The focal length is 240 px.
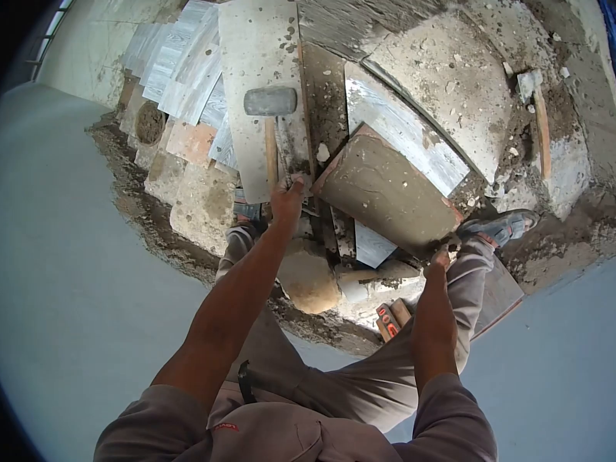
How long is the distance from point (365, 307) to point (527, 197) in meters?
0.960

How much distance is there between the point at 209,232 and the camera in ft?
3.501

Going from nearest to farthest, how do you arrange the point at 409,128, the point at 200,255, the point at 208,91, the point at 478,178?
the point at 409,128 → the point at 478,178 → the point at 208,91 → the point at 200,255

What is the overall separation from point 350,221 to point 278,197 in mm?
234

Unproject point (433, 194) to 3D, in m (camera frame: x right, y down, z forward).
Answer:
(0.310, -0.095, 0.526)

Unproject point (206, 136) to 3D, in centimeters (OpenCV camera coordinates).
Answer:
(-37.3, -33.9, 74.8)

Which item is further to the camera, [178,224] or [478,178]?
[178,224]

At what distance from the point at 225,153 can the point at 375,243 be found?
1.701 feet

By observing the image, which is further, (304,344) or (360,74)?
(304,344)

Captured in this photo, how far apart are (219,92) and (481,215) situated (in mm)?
934

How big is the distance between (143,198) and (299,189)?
113.4 cm

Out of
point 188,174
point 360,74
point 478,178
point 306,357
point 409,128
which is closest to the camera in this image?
point 360,74

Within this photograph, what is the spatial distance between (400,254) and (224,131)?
25.81 inches

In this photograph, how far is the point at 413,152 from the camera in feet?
1.574

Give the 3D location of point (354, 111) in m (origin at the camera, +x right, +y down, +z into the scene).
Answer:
(0.089, -0.246, 0.437)

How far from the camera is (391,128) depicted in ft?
1.480

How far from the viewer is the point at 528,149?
0.412 m

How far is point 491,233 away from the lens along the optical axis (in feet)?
1.743

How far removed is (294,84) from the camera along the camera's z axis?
1.619 feet

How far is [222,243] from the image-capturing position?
1.082 m

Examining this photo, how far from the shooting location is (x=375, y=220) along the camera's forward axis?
0.573 meters

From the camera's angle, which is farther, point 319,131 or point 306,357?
point 306,357

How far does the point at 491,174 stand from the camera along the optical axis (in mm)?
406
